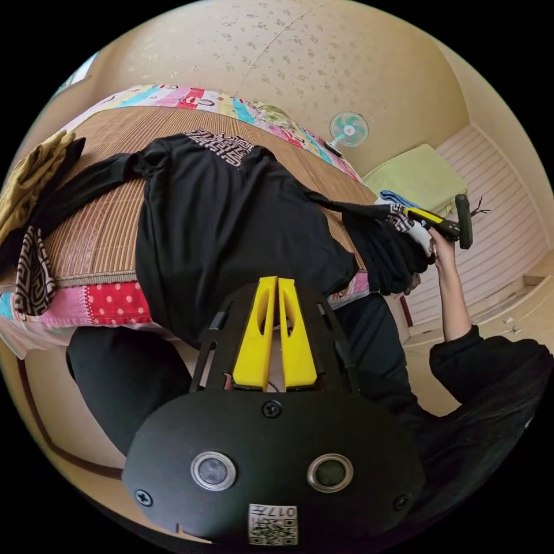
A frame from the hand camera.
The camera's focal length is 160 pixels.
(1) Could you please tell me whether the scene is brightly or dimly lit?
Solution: Brightly lit
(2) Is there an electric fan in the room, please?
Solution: Yes, there is.
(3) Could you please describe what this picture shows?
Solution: A fisheye view from a gripper with yellow jaws shows a black long-sleeved garment with patterned trim spread out on a woven mat on a bed, while a person in dark clothing holds another yellow-and-black device on the right.
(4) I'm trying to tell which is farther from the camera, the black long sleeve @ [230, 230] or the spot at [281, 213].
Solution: the spot at [281, 213]
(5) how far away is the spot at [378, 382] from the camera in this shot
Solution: 358mm
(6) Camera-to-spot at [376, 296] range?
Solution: 588mm
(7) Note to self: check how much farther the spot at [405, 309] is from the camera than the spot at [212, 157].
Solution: 2036mm
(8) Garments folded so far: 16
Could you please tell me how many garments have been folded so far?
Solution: So far, 16 garments have been folded.
